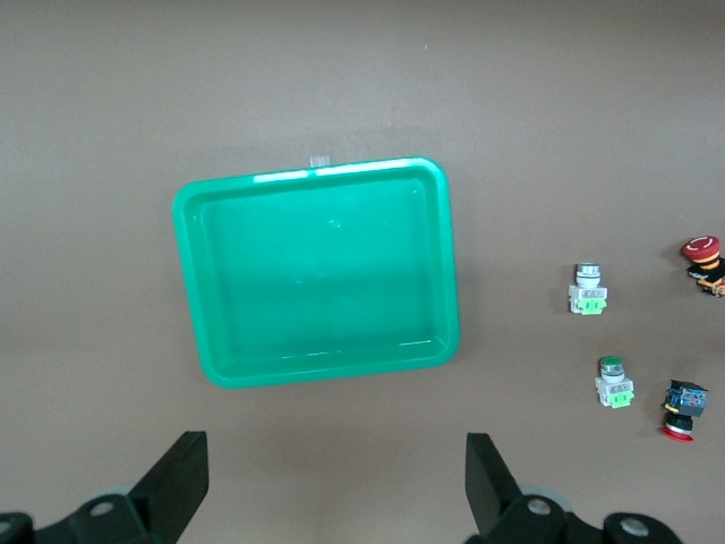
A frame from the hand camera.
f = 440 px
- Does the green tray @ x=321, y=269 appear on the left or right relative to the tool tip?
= left
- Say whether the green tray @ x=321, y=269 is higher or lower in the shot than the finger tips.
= higher
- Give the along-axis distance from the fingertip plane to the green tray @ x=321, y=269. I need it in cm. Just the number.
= 40.8
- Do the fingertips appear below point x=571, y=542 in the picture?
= no
